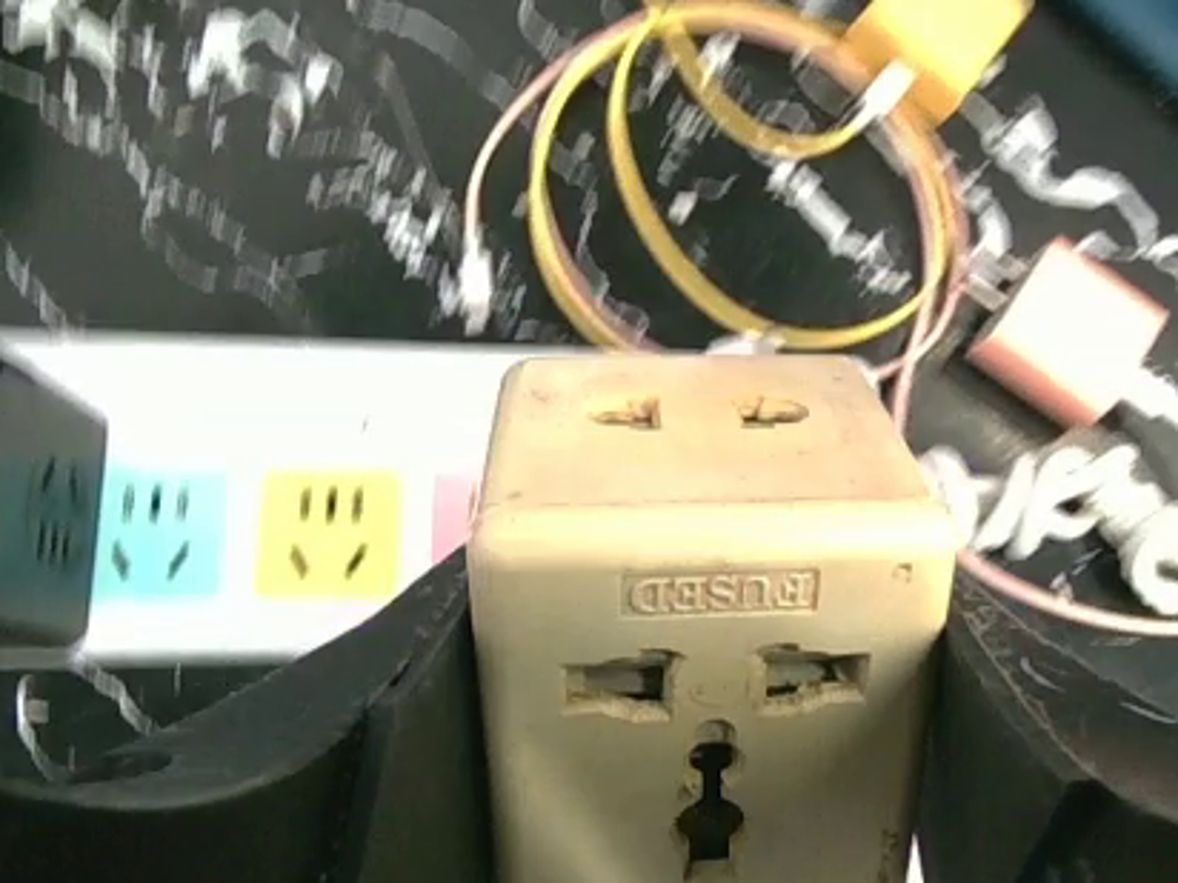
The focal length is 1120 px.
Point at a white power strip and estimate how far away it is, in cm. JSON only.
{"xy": [230, 427], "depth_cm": 28.1}
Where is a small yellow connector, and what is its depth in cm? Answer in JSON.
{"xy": [953, 4], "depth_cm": 35.1}
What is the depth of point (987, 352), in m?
0.341
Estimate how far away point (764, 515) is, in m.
0.105
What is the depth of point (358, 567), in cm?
27.7
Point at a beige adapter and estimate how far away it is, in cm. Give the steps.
Position in the image: (713, 547)
Edges: (481, 680), (927, 680)
Size in pixels = 927 - 481 = 446 px
True size ≈ 4.4 cm
Distance = focal length * true size / size in pixels = 1120 * 4.4 / 446 = 11.0 cm
